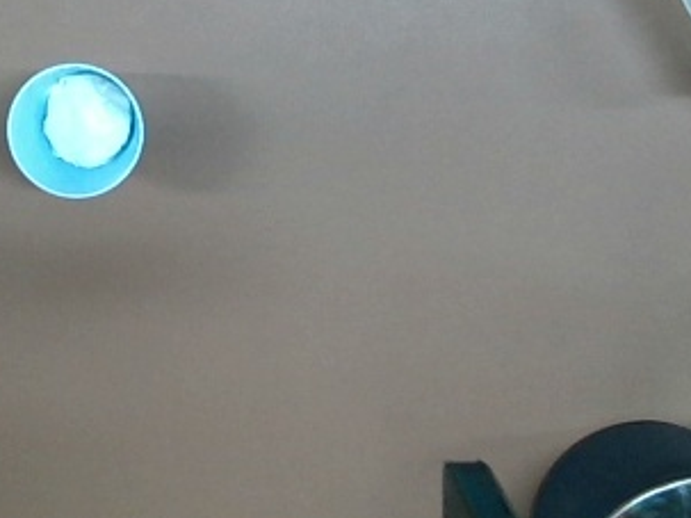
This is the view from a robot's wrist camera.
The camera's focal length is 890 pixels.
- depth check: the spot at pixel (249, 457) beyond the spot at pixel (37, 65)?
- yes
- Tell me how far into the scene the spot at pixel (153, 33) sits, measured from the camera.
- 21.6 inches
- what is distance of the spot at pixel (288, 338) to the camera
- 24.3 inches
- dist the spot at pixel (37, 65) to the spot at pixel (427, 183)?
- 10.6 inches
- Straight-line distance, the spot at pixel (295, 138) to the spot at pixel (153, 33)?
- 4.5 inches
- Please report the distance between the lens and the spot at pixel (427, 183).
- 23.5 inches
